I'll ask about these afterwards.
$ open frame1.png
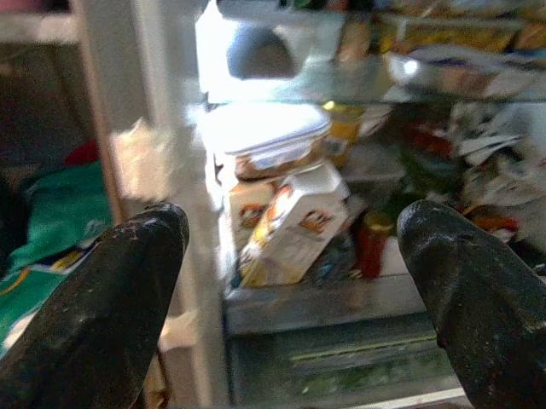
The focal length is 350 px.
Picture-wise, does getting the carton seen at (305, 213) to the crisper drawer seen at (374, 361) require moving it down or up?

down

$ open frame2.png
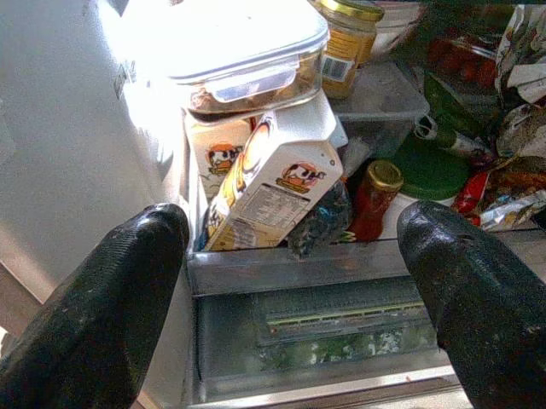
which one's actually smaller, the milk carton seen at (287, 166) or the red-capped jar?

red-capped jar

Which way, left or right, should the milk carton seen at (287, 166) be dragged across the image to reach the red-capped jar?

right

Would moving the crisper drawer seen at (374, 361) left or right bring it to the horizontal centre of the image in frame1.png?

left

